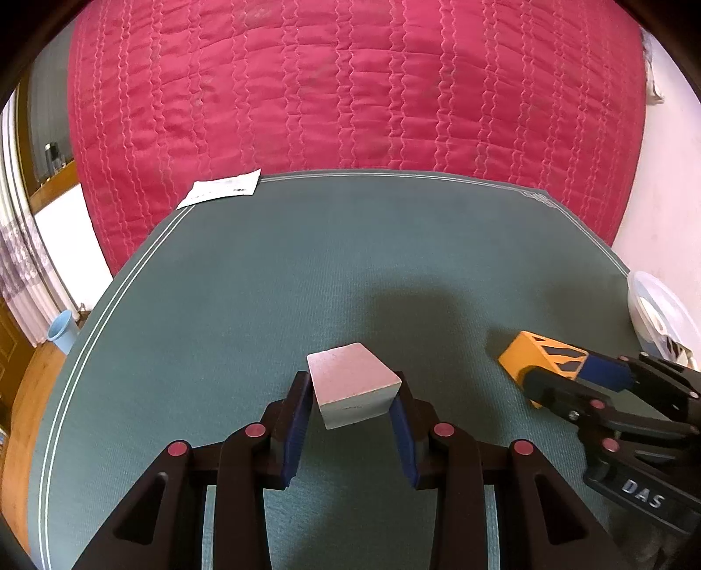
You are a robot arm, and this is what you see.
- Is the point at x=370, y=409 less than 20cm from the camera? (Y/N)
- Y
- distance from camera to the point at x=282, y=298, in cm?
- That's 21.7cm.
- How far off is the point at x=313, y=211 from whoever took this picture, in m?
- It's about 0.333m away.
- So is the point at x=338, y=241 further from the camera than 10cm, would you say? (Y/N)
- Y
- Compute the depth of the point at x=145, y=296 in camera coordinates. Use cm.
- It's about 22.2cm away.
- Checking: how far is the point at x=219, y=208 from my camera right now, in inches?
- Close to 14.1in.
